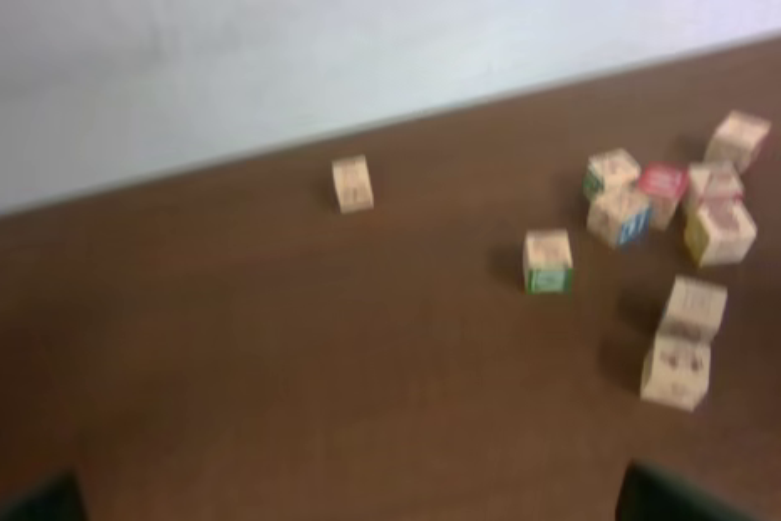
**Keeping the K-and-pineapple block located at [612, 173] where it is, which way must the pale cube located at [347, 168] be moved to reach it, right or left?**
Right.

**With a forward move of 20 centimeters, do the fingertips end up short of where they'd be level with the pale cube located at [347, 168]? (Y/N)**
Y.

